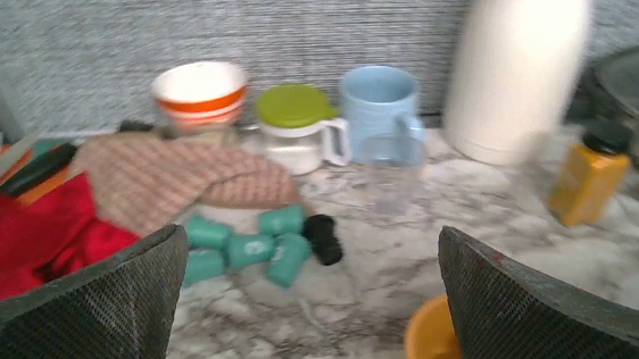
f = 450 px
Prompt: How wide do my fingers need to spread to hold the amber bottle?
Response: roughly 5.5 cm

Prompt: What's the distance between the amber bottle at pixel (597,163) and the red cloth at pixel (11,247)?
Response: roughly 55.7 cm

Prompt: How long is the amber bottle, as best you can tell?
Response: roughly 11.1 cm

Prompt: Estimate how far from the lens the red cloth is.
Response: roughly 42.1 cm

